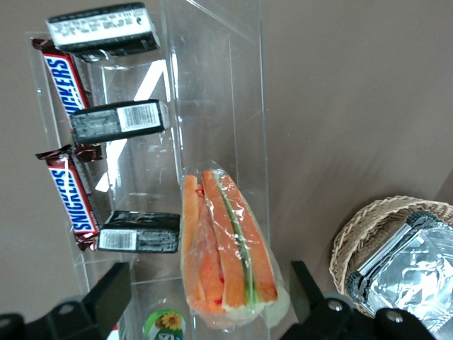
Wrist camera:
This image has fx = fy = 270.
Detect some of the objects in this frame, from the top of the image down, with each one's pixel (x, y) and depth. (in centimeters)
1. Snickers chocolate bar: [92, 35], 21.2 cm
2. clear plastic tray: [207, 67], 35.5 cm
3. Snickers chocolate bar: [64, 75], 29.9 cm
4. Snickers chocolate bar: [129, 119], 22.8 cm
5. Snickers chocolate bar: [65, 171], 31.9 cm
6. wicker basket: [374, 224], 36.1 cm
7. Snickers chocolate bar: [124, 231], 24.8 cm
8. silver foil package: [412, 272], 40.2 cm
9. plastic-wrapped sandwich: [231, 277], 15.4 cm
10. green sunflower package: [168, 324], 30.8 cm

